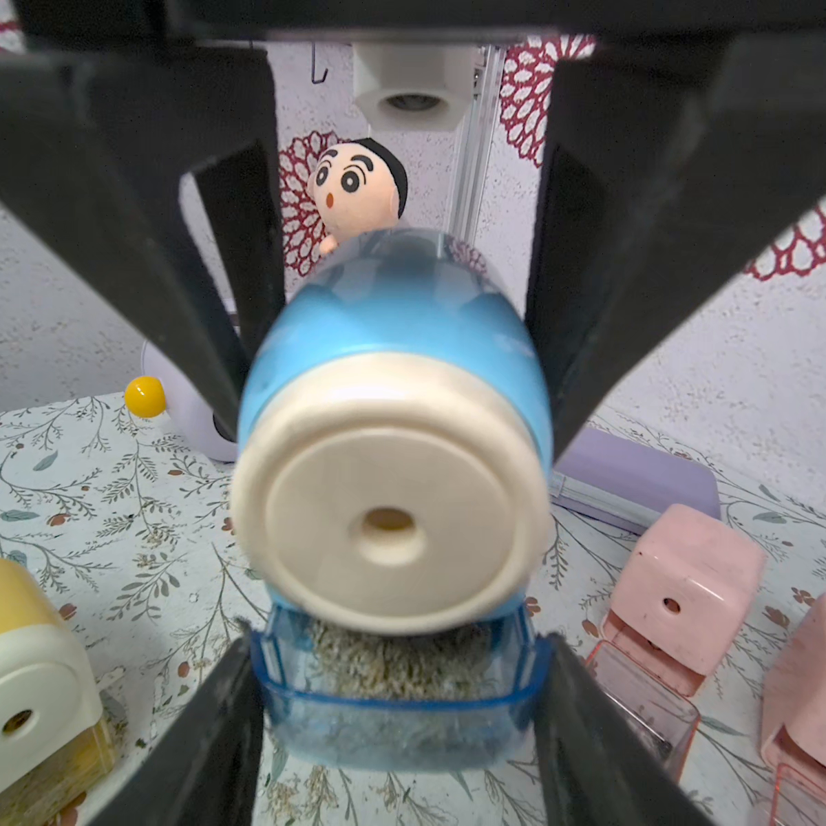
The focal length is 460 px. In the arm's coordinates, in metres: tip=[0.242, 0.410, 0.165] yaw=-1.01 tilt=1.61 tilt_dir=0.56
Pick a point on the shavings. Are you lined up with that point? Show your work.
Shavings: at (387, 659)
Where the gripper would land if it went straight down: (402, 668)
Error right in the image ≈ -0.003 m
Error up in the image ≈ -0.007 m
Image right, in the arm's axes = (cos(yaw), sin(yaw)) = (cos(-1.01), sin(-1.01)) = (0.532, -0.847)
Image up, in the arm's axes = (-sin(yaw), cos(yaw)) = (0.847, 0.532)
Move = error right * image right + error up * image up = -0.003 * (0.532, -0.847) + (-0.007) * (0.847, 0.532) = (-0.008, -0.001) m
New position = tip + move = (0.242, 0.410) + (-0.008, -0.001) = (0.234, 0.409) m
Distance to move = sqrt((-0.008)^2 + (-0.001)^2) = 0.008 m
Lined up (within 0.02 m)? 0.008 < 0.02, so yes
